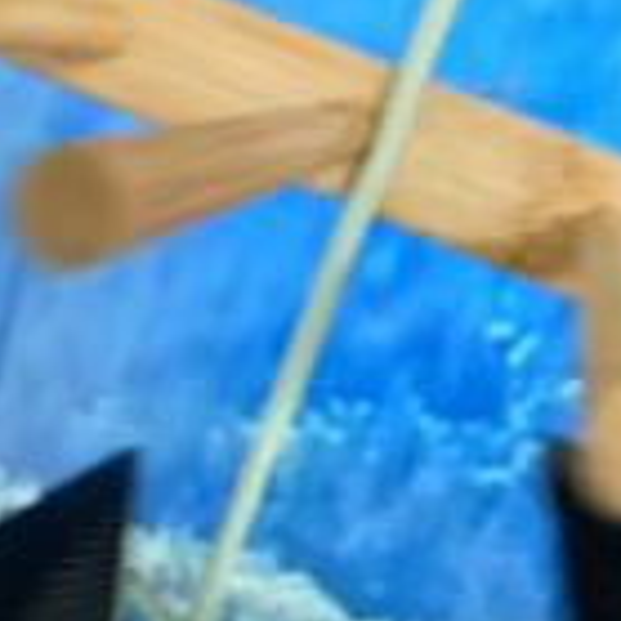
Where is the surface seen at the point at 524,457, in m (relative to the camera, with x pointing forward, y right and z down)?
(0.154, 0.031, 0.021)

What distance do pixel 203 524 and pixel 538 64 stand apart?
3.37 inches

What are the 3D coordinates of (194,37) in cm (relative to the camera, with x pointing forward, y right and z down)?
(13.2, -1.4, -3.3)

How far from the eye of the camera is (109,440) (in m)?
0.170

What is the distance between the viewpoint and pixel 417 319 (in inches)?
6.04

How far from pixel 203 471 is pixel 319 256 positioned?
0.040 meters

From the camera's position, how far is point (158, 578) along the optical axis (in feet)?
0.568

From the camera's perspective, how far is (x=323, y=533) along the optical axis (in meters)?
0.165

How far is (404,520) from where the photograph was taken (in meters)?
0.161

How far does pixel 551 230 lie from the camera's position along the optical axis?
0.126 m

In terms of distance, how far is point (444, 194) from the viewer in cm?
12.7

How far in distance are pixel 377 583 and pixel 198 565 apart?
0.029 meters

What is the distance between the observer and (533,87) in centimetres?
14.2

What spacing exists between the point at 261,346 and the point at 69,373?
0.032 m

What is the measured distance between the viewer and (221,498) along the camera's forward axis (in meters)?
0.167

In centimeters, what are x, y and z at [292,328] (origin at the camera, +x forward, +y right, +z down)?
(15.7, -0.3, 0.3)

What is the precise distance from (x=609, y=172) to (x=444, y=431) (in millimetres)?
48
